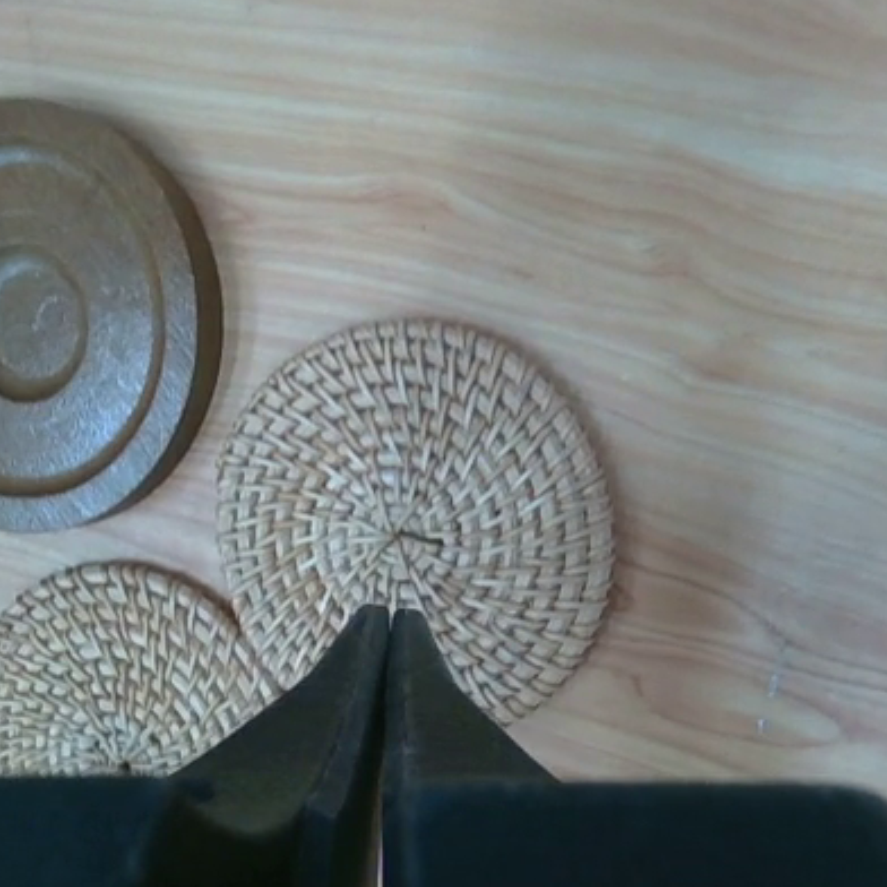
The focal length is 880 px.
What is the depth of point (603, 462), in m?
0.195
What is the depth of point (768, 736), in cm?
19.1
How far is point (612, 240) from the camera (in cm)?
18.9
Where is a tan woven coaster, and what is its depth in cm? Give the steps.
Pixel: (406, 469)
Opposite edges: (221, 482), (612, 543)
Apparent size = √((612 - 221)² + (543 - 482)²) = 396 px
True size ≈ 9.7 cm
Depth = focal length × true size / apparent size = 880 × 9.7 / 396 = 21.6 cm
